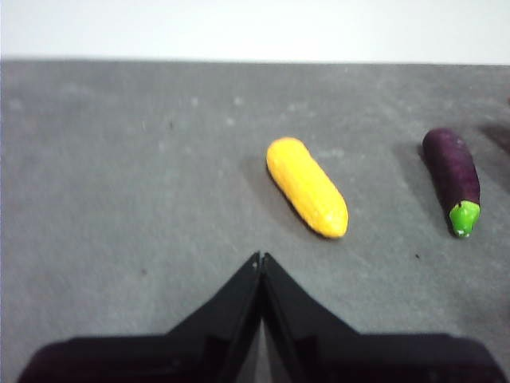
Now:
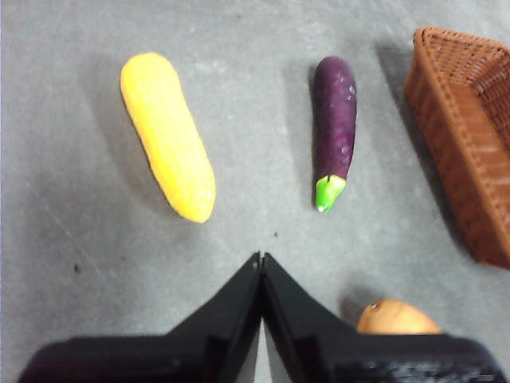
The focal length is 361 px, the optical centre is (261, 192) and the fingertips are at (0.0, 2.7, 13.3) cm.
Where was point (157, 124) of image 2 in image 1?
[295, 172]
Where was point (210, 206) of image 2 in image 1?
[345, 221]
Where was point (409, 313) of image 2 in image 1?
out of view
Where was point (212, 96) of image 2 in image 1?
[334, 169]
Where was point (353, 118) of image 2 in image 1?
[469, 160]
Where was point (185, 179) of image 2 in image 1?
[320, 199]
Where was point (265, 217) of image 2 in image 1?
[402, 243]
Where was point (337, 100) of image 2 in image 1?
[448, 149]
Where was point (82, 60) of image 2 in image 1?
[239, 158]
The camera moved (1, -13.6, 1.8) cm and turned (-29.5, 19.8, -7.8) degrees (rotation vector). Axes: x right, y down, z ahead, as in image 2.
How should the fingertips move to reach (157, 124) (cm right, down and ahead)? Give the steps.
In image 1: (295, 172)
Lens distortion: small
With the camera's turn undone = (295, 172) rotated by (29.5, -19.8, 7.8) degrees = (178, -48)
Shift in y = -48 - 124 = -172 px
Pixels from centre = -48 - 192 = -240 px
Depth = (focal length · move down - pixels from centre · move ahead) / shift = (361 · (-13.6) - (-240) · 1.8) / (-172) = (-4909.6 - (-432)) / (-172) = -4477.6 / (-172) = 26.0 cm
Right of the camera = (x - centre x) · depth / focal length = (157 - 261) · 26.0 / 361 = -7.5 cm
Down from the camera = (y - centre y) · depth / focal length = (124 - 192) · 26.0 / 361 = -4.9 cm
Offset = (right, down, depth) - fingertips = (-7.5, -4.9, 26.0) - (0.0, 2.7, 13.3) = (-7.5, -7.6, 12.7) cm
Is that point where the fingertips would close? no
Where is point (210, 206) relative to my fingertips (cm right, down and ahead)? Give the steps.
In image 1: (345, 221)
Lens distortion: small
With the camera's turn undone = (345, 221) rotated by (29.5, -19.8, 7.8) degrees = (227, 28)
Shift in y = 28 - 206 = -178 px
Pixels from centre = 28 - 192 = -164 px
Depth = (focal length · move down - pixels from centre · move ahead) / shift = (361 · (-13.6) - (-164) · 1.8) / (-178) = (-4909.6 - (-295.2)) / (-178) = -4614.4 / (-178) = 25.9 cm
Right of the camera = (x - centre x) · depth / focal length = (210 - 261) · 25.9 / 361 = -3.7 cm
Down from the camera = (y - centre y) · depth / focal length = (206 - 192) · 25.9 / 361 = 1.0 cm
Offset = (right, down, depth) - fingertips = (-3.7, 1.0, 25.9) - (0.0, 2.7, 13.3) = (-3.7, -1.7, 12.6) cm
Is that point where the fingertips would close? no
